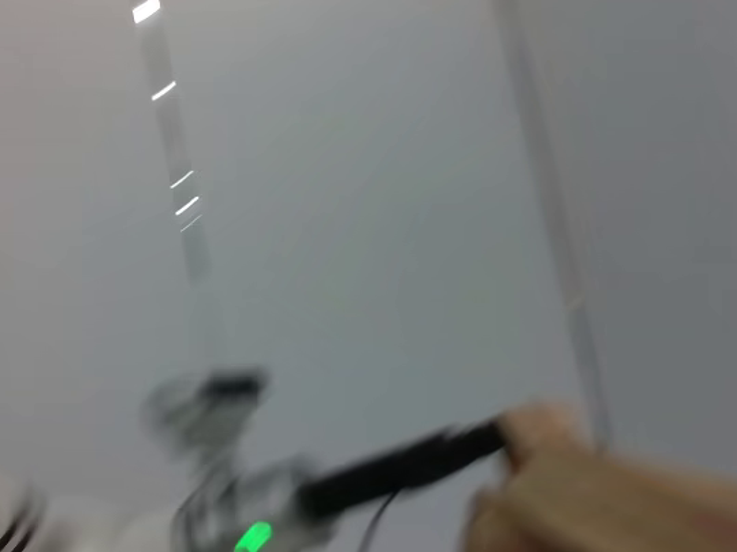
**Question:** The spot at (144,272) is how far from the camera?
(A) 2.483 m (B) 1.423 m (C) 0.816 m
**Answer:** (C)

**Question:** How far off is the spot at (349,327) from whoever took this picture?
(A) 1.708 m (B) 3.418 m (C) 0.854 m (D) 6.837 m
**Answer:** (C)

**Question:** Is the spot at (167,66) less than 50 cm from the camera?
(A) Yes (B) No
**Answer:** (B)

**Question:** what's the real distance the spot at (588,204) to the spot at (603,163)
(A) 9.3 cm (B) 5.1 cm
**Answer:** (B)

